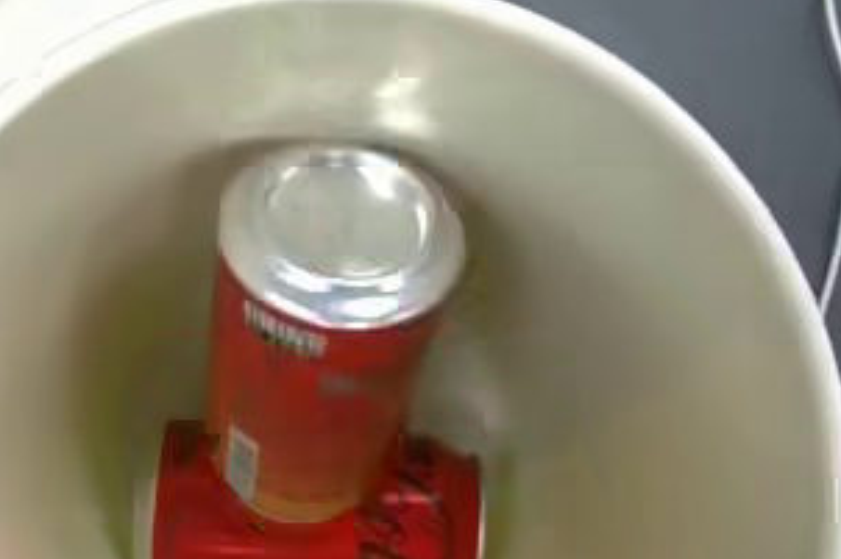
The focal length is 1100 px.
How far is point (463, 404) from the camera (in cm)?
39.8
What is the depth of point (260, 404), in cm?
31.8
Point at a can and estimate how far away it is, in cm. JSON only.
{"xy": [327, 293], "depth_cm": 28.4}
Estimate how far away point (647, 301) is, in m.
0.280
